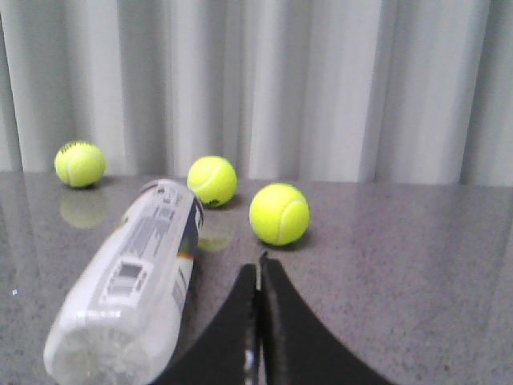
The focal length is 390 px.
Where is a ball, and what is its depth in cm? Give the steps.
Location: (278, 208)
Edge pixels: (271, 183), (286, 243)
Span in the image = sqrt((286 - 271)**2 + (243 - 183)**2) = 62 px
True span ~ 6.7 cm
Distance from the camera = focal length * true span / span in the image = 390 * 6.7 / 62 = 42.1 cm
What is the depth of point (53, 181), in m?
0.62
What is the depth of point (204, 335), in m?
0.08
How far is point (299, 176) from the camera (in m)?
0.70
